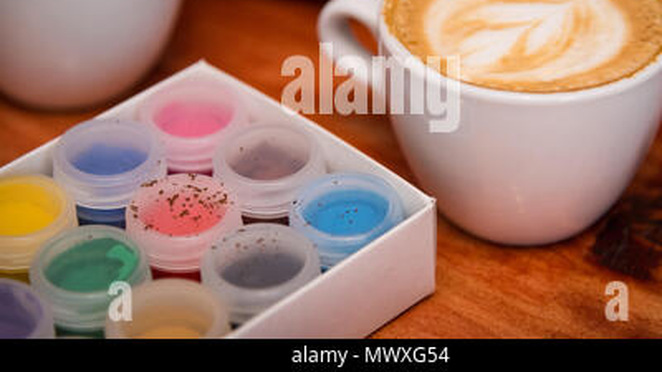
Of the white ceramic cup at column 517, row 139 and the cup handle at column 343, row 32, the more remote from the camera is the cup handle.
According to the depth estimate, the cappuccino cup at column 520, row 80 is 16.7 inches from the camera.
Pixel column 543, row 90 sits 16.3 inches from the camera.
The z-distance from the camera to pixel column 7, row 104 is 20.2 inches.
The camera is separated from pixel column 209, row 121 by 18.6 inches.
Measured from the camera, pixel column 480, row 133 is 16.6 inches away.
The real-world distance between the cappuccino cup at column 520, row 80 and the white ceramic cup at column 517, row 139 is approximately 0.7 inches.
